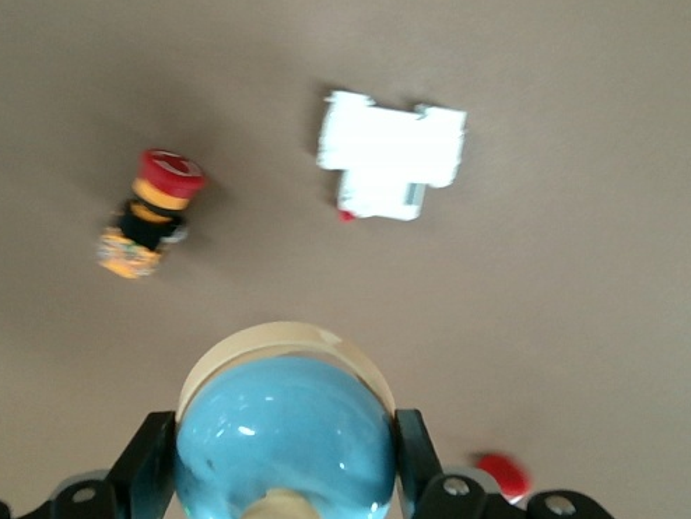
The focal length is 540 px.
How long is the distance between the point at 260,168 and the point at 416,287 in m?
0.130

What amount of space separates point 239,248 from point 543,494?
27.1 cm

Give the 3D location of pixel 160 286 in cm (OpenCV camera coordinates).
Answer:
(-12.5, 1.8, 36.0)

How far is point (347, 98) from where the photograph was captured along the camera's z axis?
0.294 m

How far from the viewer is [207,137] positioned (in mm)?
329

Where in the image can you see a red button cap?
(501, 472)

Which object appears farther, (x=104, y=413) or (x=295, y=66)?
(x=104, y=413)

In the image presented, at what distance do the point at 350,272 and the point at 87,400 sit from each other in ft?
0.701

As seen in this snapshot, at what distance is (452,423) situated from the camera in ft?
1.337

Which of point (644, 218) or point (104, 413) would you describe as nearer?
point (644, 218)

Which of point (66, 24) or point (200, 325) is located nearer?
point (66, 24)

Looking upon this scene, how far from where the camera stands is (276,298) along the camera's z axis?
36.8 cm

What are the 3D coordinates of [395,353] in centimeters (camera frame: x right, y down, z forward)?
(3.4, 6.6, 38.6)

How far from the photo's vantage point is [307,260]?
36.0 centimetres

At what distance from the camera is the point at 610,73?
0.329 meters

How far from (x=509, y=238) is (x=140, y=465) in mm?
290

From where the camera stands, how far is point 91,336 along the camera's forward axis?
37.0 centimetres

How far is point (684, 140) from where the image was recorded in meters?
0.346
